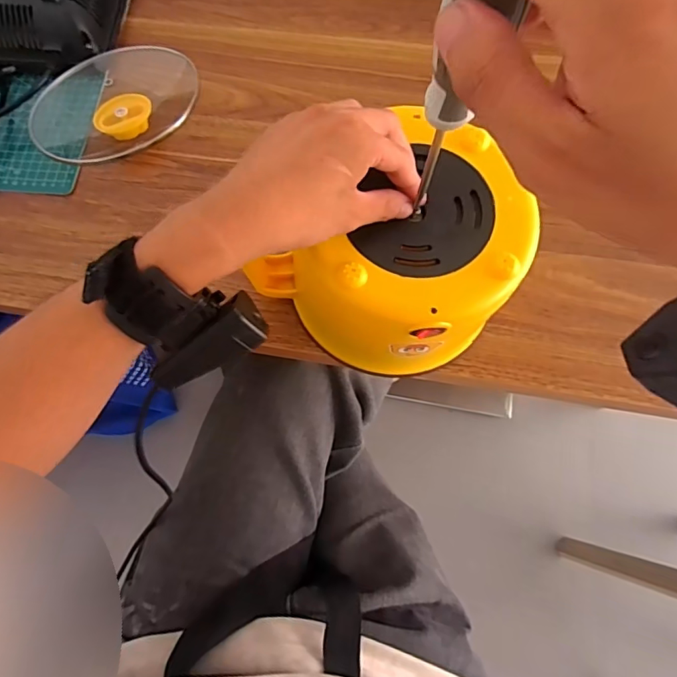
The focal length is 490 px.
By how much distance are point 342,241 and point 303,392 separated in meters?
0.21

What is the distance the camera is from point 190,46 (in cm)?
47.8

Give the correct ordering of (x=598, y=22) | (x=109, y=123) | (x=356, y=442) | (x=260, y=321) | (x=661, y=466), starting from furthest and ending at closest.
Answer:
(x=661, y=466)
(x=356, y=442)
(x=109, y=123)
(x=260, y=321)
(x=598, y=22)

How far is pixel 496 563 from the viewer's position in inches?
45.67

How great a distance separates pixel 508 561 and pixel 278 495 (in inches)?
33.52

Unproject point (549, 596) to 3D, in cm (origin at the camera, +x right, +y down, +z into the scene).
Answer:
(41.3, 51.1, 110.7)

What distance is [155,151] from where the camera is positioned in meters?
0.45

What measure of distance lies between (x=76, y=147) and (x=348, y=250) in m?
0.33

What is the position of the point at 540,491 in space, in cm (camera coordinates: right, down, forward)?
(41.5, 31.4, 113.1)

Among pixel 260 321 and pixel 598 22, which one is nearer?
pixel 598 22

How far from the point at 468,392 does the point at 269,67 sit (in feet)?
2.82

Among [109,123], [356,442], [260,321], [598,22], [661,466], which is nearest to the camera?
[598,22]

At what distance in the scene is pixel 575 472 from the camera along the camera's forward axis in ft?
3.86

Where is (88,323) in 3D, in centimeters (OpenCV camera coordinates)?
(-12.7, -0.8, 23.5)

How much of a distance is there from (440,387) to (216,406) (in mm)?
744

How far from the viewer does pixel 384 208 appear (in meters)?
0.29

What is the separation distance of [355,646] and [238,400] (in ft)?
0.74

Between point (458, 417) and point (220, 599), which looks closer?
point (220, 599)

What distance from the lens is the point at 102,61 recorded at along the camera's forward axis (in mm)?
459

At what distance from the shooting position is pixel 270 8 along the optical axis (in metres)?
0.51

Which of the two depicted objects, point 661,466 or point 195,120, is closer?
point 195,120

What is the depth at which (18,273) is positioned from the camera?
423 mm

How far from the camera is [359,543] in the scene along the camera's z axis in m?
0.52
